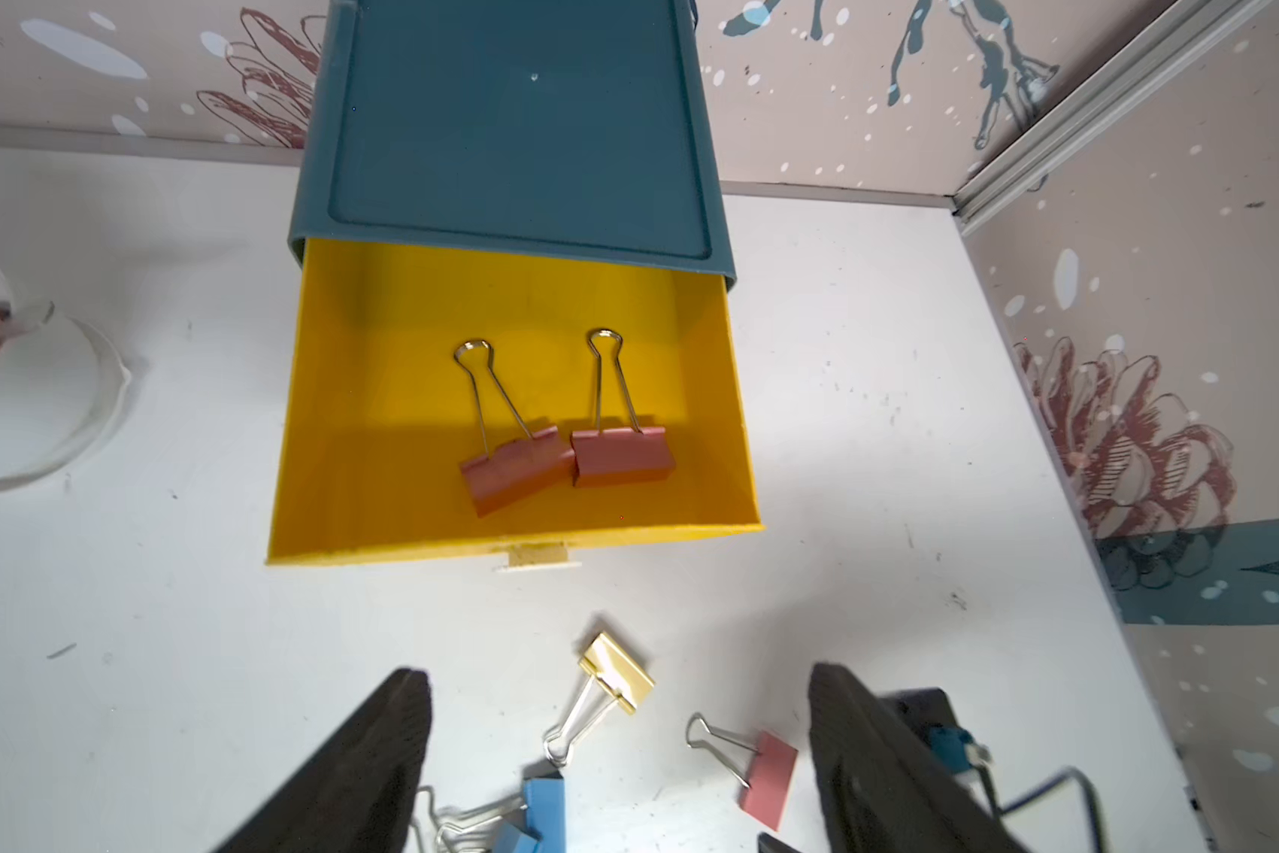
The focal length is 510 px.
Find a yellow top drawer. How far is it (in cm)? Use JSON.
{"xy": [382, 429], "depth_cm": 24.2}
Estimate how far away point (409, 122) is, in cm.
22.0
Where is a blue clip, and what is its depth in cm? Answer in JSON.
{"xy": [542, 790], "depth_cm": 32.9}
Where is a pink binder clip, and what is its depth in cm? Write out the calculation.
Location: (622, 454)
Endpoints: (614, 331), (625, 483)
Apparent size = √((625 - 614)² + (483 - 331)²) = 152 px
Physical size ≈ 8.2 cm
Distance = focal length × physical size / apparent size = 510 × 8.2 / 152 = 27.5 cm
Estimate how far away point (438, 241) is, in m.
0.20
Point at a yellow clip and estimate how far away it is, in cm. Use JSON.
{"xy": [607, 664], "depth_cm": 36.3}
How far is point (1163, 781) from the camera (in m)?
0.46
